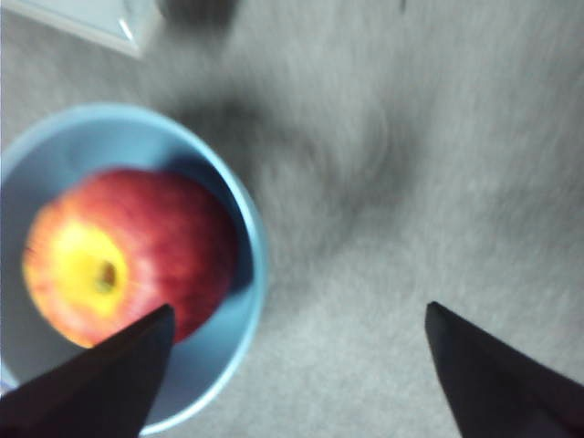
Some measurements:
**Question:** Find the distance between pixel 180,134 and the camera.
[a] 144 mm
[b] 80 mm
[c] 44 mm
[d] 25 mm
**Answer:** [a]

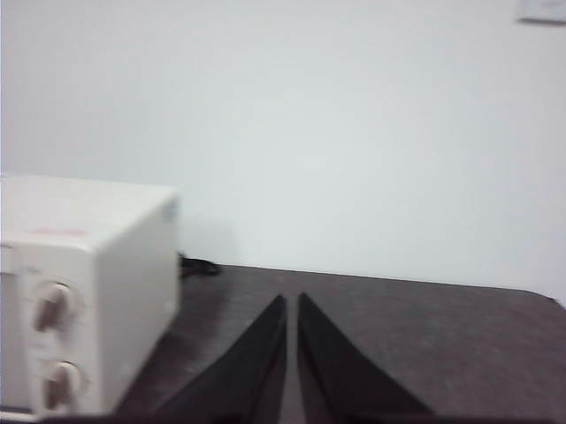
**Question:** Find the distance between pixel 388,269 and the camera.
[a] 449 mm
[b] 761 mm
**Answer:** [b]

